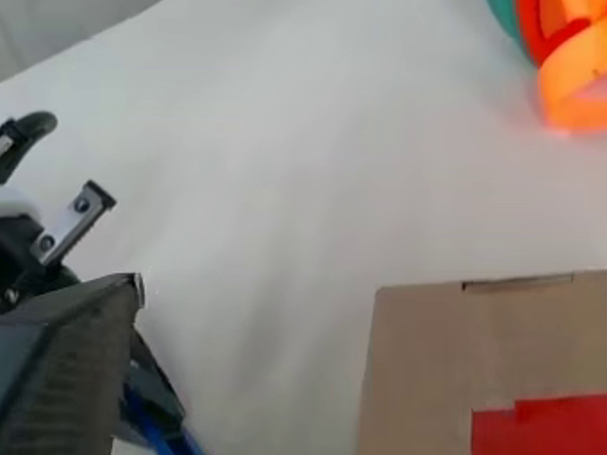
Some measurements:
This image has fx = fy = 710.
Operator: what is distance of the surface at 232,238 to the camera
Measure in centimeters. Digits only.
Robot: 35.7
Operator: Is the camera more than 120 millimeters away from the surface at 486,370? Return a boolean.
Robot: true
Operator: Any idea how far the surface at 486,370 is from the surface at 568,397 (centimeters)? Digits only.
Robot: 2.3
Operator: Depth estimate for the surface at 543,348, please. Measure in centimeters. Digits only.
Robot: 18.7
